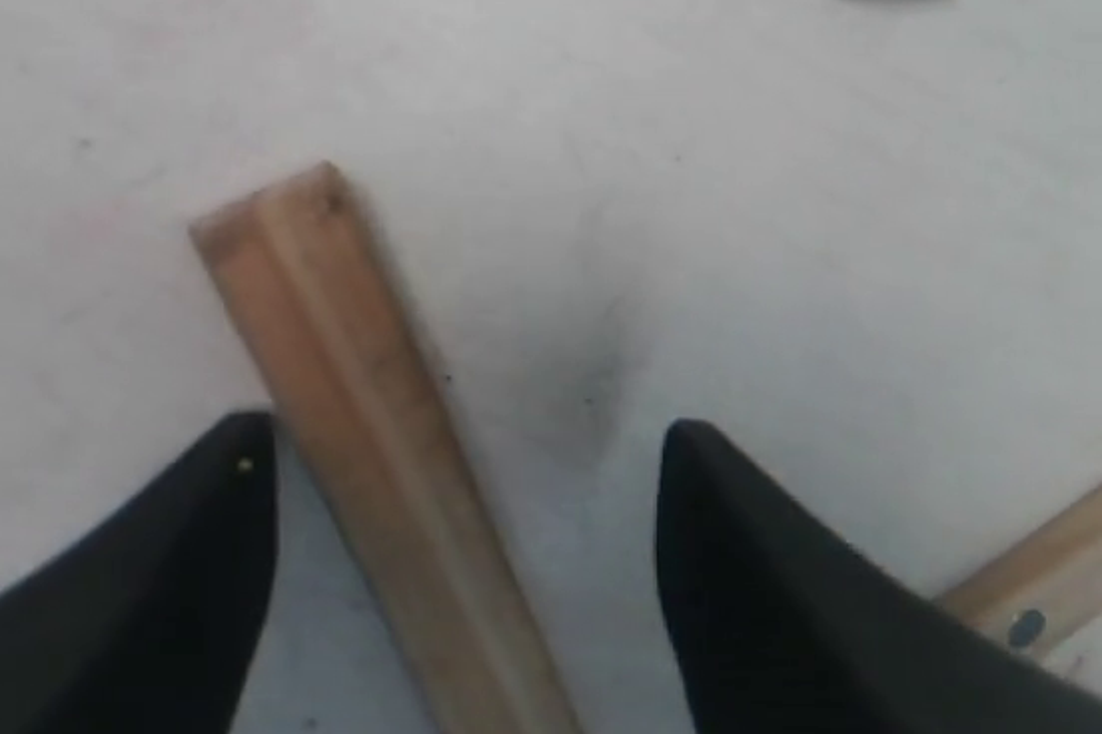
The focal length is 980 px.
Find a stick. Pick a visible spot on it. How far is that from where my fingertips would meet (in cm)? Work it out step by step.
Where the fingertips would meet: pixel (473, 488), depth ≈ 12.0 cm
Stick: pixel (310, 300), depth ≈ 11.1 cm
Ahead = object depth − fingertip depth = 11.1 − 12.0 = -0.9 cm
Right of the fingertips ≈ -1.9 cm
Down from the fingertips ≈ -2.4 cm
Distance = √(ahead² + right² + down²) = √((-0.9)² + (-1.9)² + (-2.4)²) = 3.2 cm
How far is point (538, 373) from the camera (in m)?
0.13
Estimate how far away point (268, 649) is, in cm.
13.0
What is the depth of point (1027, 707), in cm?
6.4
